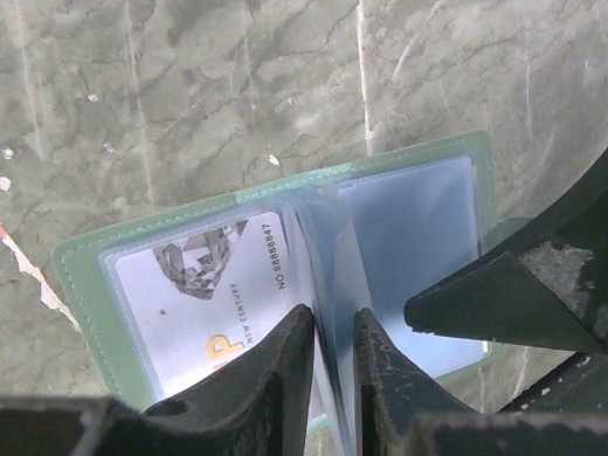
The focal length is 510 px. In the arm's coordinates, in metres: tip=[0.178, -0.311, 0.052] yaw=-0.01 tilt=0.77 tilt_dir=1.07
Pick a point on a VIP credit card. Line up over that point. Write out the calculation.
VIP credit card: pixel (208, 282)
Where the gripper would land: (288, 277)
Offset right in the picture ≈ -0.028 m
Offset up in the picture ≈ 0.001 m
Picture right, in the arm's axes = (cos(yaw), sin(yaw)) = (cos(-0.01), sin(-0.01)) = (1.000, -0.010)
Picture up, in the arm's axes = (-sin(yaw), cos(yaw)) = (0.010, 1.000)
Move = offset right × picture right + offset up × picture up = -0.028 × (1.000, -0.010) + 0.001 × (0.010, 1.000) = (-0.028, 0.001) m
Target = tip + move = (0.178, -0.311) + (-0.028, 0.001) = (0.150, -0.310) m
Distance to move = √((-0.028)² + 0.001²) = 0.028 m
Lined up to begin with (within 0.02 m)? 0.028 ≥ 0.02, so no
